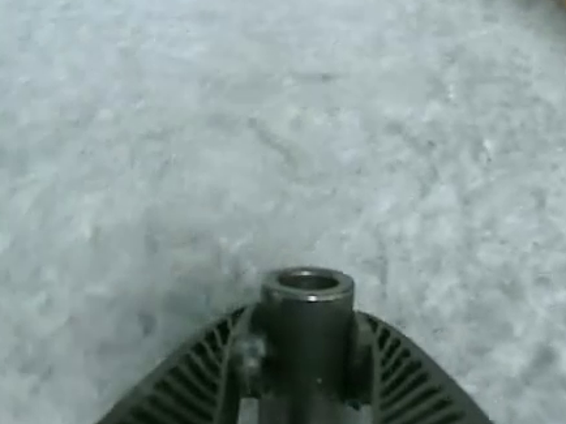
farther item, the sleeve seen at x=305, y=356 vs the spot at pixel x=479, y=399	The spot at pixel x=479, y=399
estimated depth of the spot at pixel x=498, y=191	0.16m
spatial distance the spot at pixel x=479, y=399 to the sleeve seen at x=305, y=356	0.05m
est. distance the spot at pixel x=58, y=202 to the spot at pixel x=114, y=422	0.15m
